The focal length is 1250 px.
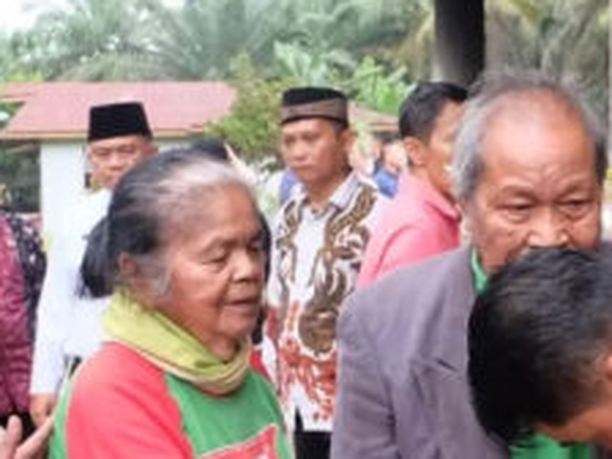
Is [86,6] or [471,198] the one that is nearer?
[471,198]

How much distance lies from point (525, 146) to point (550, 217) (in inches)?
5.0

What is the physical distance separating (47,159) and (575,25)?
572 inches

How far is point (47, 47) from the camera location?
54.9 m

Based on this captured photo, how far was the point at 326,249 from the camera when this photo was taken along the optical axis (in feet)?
13.7

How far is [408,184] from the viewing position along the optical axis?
367cm

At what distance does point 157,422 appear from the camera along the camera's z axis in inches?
72.8

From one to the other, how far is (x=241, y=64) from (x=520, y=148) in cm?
2904

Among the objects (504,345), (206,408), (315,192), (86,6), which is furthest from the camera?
(86,6)

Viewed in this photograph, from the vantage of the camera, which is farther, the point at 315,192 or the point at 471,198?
the point at 315,192

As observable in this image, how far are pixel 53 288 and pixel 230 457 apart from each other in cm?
292

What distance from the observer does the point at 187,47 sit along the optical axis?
162 feet

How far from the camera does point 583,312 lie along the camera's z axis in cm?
142

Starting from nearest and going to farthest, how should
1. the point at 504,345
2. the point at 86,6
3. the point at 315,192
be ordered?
1. the point at 504,345
2. the point at 315,192
3. the point at 86,6

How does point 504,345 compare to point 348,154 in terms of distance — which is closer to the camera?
point 504,345

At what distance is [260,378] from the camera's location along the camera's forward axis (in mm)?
2186

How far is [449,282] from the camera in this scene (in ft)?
6.55

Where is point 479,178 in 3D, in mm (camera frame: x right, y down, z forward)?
(296, -87, 2135)

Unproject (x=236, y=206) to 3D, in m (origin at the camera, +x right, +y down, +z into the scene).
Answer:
(-0.11, -0.04, 2.05)

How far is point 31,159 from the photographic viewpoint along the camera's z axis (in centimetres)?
4307

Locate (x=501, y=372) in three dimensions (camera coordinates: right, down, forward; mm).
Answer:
(230, 170, 1471)

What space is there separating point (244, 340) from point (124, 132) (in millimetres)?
3133

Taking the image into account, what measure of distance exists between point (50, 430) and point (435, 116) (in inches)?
90.7
